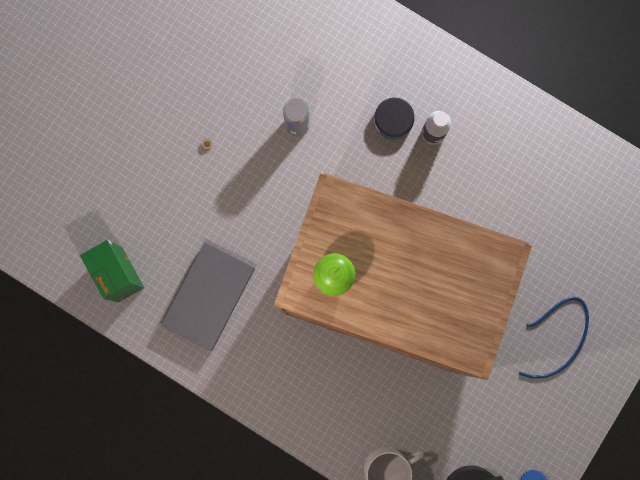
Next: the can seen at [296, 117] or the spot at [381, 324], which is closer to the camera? The spot at [381, 324].
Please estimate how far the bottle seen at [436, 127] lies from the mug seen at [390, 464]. About 0.70 metres.
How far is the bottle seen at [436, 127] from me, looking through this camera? About 2.07 metres.
